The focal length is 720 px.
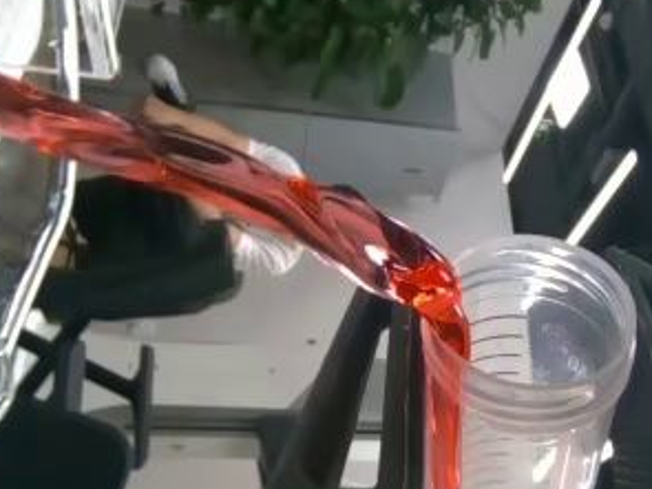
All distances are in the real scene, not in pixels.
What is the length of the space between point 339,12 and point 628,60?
3091 millimetres

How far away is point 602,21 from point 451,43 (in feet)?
7.58

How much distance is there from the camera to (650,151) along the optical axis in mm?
4763

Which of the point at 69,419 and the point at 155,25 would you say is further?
the point at 155,25

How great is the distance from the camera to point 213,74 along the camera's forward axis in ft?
10.84

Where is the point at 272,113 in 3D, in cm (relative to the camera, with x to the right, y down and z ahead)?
(-20.9, -56.1, 327.1)

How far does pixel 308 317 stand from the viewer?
11.417ft

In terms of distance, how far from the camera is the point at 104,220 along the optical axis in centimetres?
261.3

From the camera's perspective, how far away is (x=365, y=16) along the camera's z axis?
2.87 m

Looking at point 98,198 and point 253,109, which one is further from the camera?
point 253,109

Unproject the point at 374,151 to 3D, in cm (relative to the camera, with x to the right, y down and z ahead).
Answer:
(25.0, -44.1, 350.5)

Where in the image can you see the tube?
(516,430)

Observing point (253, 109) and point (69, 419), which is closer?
point (69, 419)

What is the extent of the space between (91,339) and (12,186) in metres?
1.63

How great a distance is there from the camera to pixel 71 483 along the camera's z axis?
2.410ft

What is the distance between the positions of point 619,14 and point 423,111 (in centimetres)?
271.6

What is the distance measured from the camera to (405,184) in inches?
147.52

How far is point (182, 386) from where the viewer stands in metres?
1.89
